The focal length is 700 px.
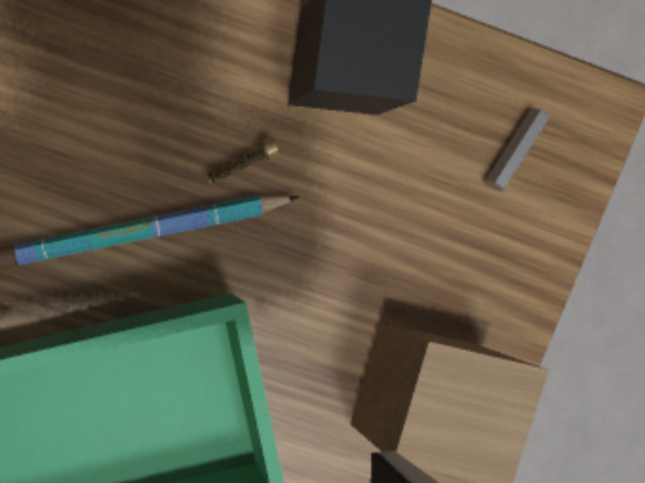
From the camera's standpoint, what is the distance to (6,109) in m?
0.243

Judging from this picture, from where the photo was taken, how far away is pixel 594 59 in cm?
125.2

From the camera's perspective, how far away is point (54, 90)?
248 mm

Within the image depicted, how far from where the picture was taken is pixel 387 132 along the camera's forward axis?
286mm

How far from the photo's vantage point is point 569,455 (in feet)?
4.203

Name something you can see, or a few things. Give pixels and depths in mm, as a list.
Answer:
- bolt [244, 160]: 264 mm
- block [360, 48]: 245 mm
- pencil [132, 231]: 251 mm
- tray [113, 428]: 256 mm
- cube [448, 404]: 251 mm
